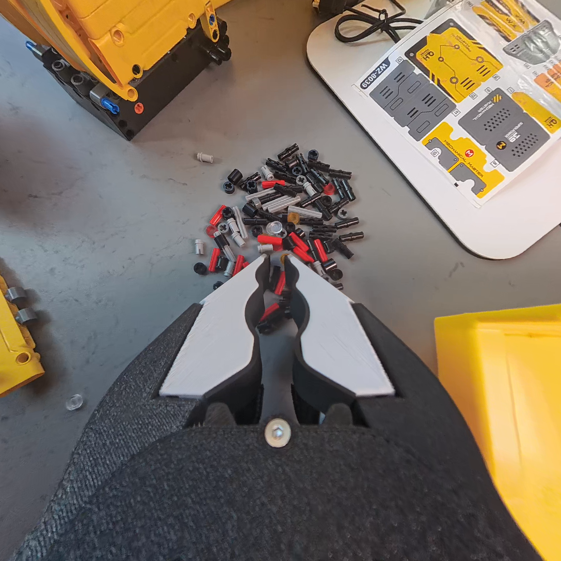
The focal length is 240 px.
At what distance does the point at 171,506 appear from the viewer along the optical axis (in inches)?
1.63

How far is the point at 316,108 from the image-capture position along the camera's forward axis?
179mm

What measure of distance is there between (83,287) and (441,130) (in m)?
0.27

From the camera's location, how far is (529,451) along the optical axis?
0.14 m

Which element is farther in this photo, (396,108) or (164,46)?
(396,108)

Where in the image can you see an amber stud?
(284, 257)

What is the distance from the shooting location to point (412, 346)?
0.15 meters

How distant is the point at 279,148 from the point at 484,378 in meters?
0.18

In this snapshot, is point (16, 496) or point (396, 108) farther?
point (396, 108)

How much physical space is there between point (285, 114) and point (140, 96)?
0.10m

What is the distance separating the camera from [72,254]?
155mm

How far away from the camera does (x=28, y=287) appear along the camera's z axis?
0.15 m

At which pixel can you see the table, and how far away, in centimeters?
(106, 212), 16.1 centimeters

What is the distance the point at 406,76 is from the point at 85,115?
237 mm

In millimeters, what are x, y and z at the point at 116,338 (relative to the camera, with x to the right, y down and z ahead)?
(-103, 36, 147)

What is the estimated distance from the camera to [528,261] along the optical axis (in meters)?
0.16

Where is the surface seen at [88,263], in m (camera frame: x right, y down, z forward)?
(-0.126, -0.011, 0.155)
